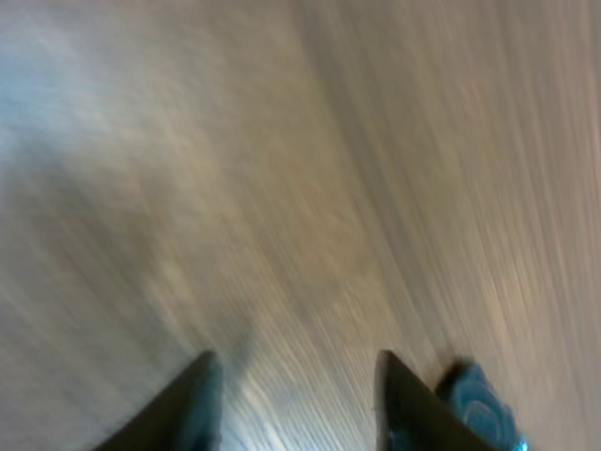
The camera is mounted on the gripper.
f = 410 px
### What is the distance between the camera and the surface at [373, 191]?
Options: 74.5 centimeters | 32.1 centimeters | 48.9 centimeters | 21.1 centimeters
21.1 centimeters

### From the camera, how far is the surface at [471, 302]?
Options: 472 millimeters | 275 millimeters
275 millimeters

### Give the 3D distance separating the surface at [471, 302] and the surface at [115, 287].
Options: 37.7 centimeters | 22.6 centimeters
22.6 centimeters

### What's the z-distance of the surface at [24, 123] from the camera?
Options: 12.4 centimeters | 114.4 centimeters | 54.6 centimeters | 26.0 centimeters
12.4 centimeters

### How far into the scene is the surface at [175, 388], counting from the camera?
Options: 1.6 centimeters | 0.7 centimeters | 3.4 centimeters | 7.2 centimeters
7.2 centimeters

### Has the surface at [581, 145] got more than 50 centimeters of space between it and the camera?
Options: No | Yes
No

